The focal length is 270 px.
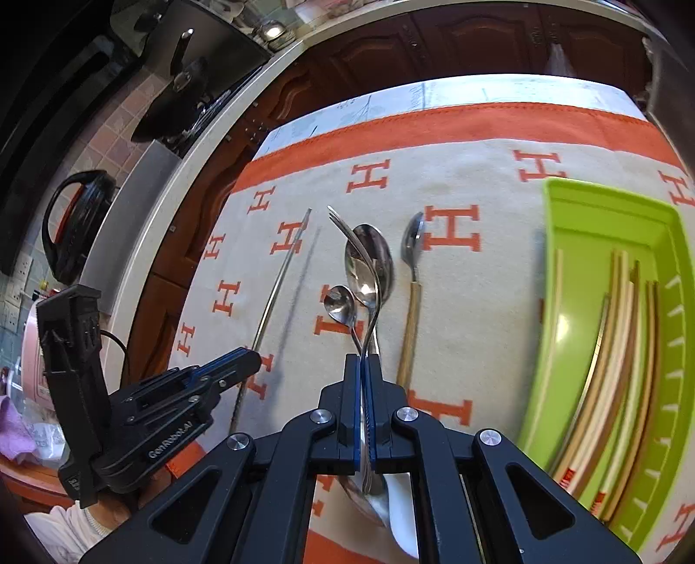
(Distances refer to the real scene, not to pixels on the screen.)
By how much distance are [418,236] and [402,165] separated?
0.321 feet

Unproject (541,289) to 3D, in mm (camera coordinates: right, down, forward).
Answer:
(123, -6, 149)

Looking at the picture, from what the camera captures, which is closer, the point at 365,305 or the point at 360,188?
the point at 365,305

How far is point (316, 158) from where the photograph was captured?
32.2cm

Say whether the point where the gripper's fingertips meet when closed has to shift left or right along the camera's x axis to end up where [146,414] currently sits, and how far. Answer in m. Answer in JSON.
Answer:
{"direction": "left", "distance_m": 0.125}

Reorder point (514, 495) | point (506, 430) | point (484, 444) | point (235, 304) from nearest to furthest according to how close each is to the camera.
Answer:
point (514, 495) < point (484, 444) < point (506, 430) < point (235, 304)

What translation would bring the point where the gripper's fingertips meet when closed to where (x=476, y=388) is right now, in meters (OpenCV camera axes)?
(0.073, 0.021, 0.021)

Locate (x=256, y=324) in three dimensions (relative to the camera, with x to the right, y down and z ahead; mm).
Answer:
(-106, 27, 260)

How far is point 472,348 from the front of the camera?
16.1 cm

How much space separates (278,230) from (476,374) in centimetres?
25.8

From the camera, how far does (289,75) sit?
549mm

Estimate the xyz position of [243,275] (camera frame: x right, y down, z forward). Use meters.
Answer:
(-0.141, -0.028, 0.301)

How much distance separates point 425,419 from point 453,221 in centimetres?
16.6

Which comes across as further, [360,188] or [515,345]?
[360,188]

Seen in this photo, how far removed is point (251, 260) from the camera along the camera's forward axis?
30.4 centimetres

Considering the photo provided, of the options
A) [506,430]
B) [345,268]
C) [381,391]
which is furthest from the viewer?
[345,268]

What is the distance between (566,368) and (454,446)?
11.2 cm

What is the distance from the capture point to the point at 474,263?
0.179m

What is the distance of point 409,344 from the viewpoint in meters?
0.179

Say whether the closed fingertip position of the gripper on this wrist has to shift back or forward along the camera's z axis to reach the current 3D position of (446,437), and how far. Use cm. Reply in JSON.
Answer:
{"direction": "back", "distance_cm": 6.1}

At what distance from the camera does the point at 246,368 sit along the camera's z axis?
180 mm

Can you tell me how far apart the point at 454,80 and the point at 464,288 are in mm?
335

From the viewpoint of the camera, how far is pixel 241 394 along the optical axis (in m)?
0.237

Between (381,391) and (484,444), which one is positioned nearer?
(484,444)

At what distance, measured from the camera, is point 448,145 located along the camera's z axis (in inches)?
8.93

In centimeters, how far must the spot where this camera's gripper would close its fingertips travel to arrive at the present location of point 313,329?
10.3

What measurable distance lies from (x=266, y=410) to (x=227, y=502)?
191mm
